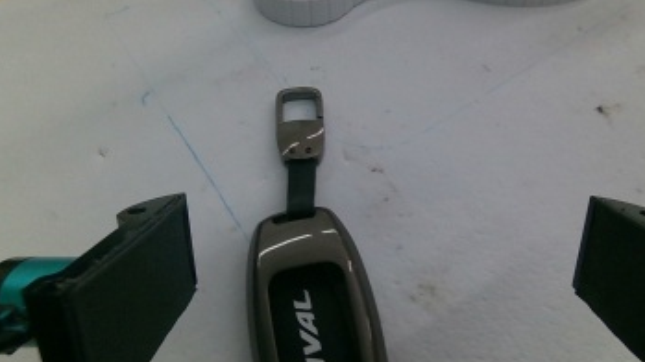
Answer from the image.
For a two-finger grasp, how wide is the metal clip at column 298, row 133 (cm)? 2 cm
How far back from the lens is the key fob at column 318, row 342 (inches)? 5 in
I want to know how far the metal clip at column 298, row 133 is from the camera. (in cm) 17 cm
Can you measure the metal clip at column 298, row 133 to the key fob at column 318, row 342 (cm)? 9 cm
